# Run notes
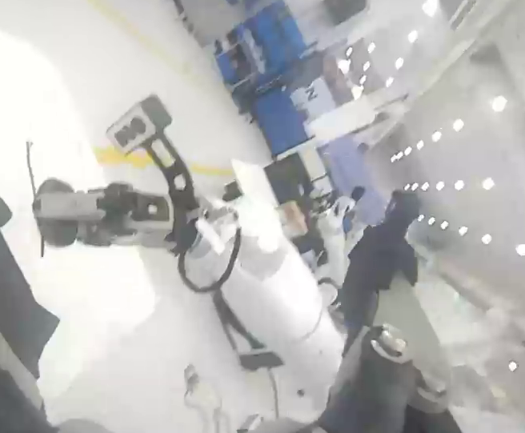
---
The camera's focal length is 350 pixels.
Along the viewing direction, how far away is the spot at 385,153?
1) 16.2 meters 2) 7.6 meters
2
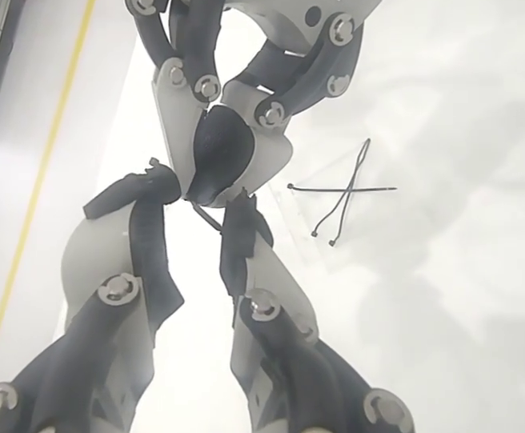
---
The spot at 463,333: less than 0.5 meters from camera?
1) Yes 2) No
1
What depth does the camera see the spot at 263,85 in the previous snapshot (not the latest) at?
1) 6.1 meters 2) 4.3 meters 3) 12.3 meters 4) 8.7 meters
1
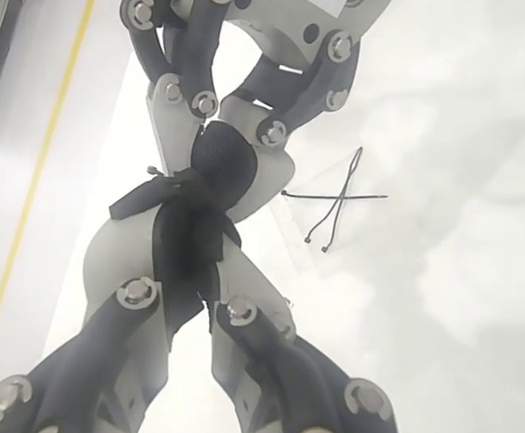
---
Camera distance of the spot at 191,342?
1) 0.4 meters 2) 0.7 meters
1
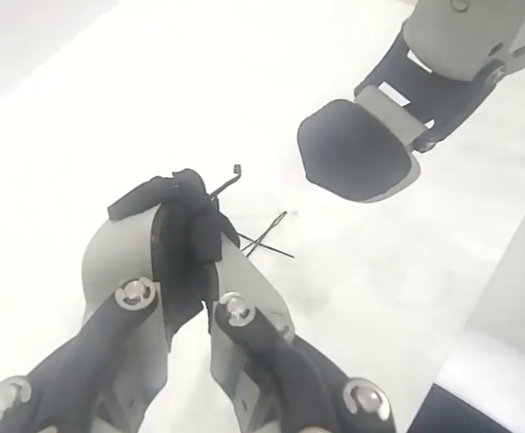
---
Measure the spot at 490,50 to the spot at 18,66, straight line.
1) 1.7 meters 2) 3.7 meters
1
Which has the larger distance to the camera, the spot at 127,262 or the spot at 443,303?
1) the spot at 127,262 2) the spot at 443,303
2
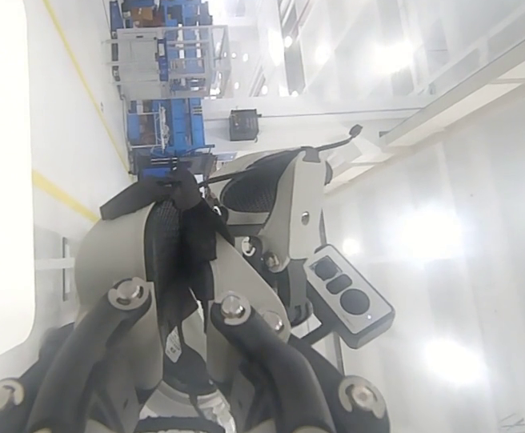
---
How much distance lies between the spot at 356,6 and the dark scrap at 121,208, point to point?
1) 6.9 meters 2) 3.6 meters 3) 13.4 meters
1
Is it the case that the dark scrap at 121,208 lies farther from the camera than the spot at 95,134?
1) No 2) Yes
1
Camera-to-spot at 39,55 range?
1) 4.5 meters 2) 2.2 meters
2
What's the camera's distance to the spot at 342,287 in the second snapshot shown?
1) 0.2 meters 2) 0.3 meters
2
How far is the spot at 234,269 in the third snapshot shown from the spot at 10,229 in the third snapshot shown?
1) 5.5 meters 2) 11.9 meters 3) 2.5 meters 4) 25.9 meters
3
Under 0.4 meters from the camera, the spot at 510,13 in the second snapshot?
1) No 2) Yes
2
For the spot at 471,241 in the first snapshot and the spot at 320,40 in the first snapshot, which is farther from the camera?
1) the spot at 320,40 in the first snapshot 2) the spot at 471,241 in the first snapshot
2
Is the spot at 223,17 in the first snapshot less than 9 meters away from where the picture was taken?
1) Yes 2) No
1
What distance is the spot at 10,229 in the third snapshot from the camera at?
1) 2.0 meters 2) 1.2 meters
1
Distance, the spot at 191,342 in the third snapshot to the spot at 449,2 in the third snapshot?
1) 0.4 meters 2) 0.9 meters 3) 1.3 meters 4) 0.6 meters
1
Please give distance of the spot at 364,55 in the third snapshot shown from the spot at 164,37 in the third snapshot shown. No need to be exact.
0.3 meters
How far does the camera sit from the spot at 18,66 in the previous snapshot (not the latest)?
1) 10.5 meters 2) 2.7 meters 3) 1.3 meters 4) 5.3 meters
3
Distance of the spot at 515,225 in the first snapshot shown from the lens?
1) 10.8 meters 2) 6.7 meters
2
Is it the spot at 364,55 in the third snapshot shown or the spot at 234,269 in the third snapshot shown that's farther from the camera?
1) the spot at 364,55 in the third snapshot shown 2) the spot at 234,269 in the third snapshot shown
1
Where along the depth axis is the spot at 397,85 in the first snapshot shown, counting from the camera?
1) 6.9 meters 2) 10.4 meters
1
